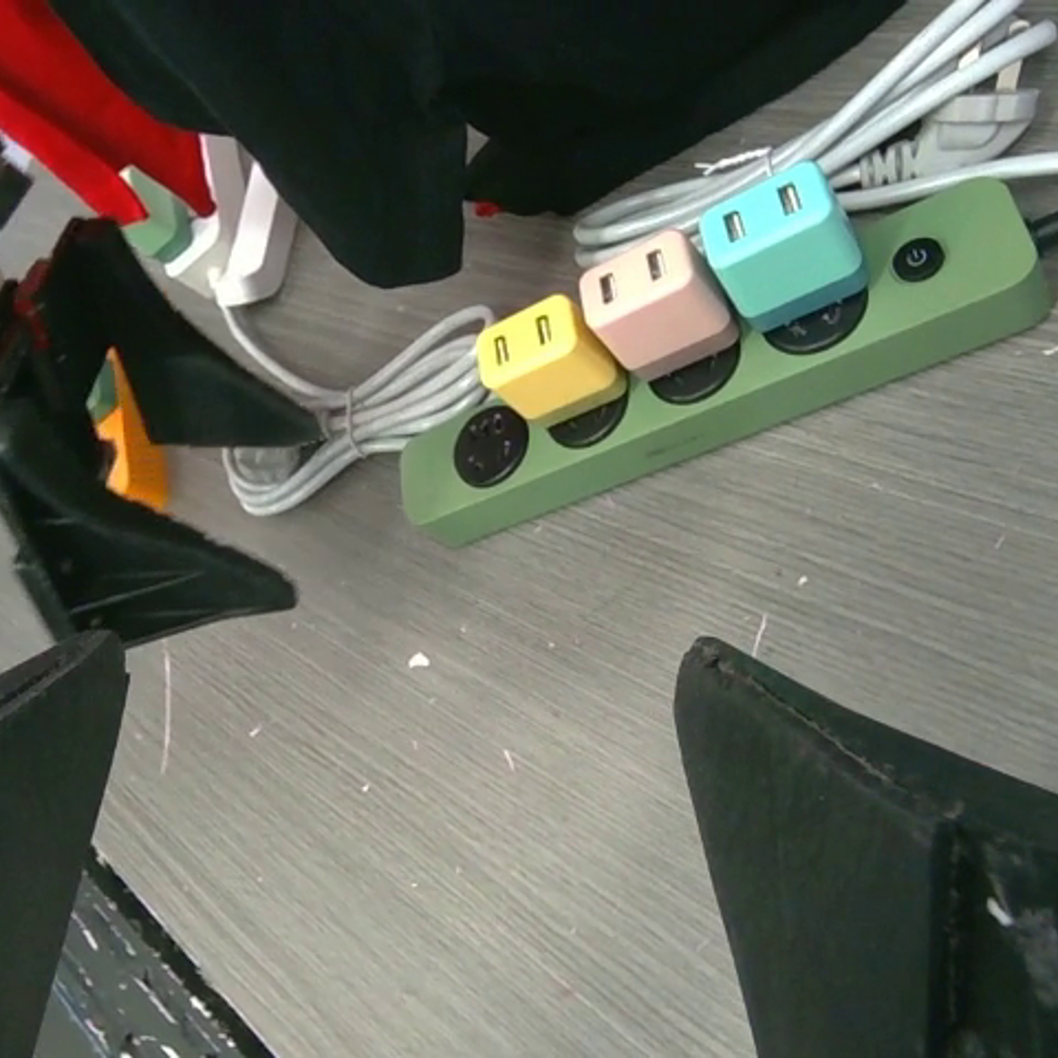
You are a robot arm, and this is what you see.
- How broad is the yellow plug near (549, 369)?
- approx. 1.7 in
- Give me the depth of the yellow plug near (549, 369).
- approx. 13.4 in
